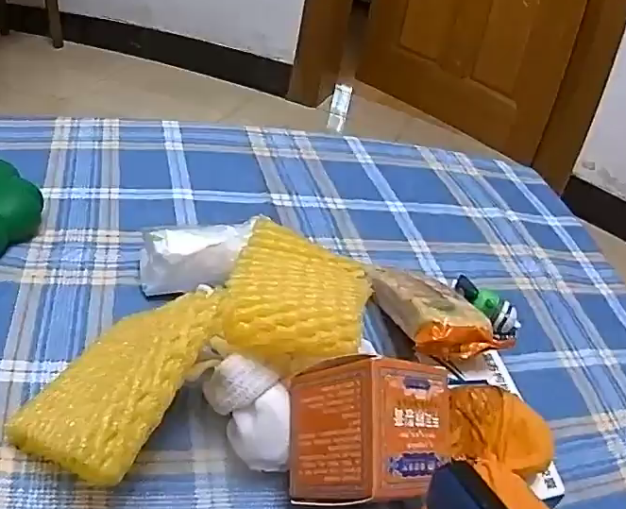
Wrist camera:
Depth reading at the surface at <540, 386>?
300 mm
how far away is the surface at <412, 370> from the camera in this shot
199 mm
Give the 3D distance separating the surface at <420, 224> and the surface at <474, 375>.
155 mm
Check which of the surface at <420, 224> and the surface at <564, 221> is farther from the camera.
The surface at <564, 221>
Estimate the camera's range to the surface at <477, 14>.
1878 mm
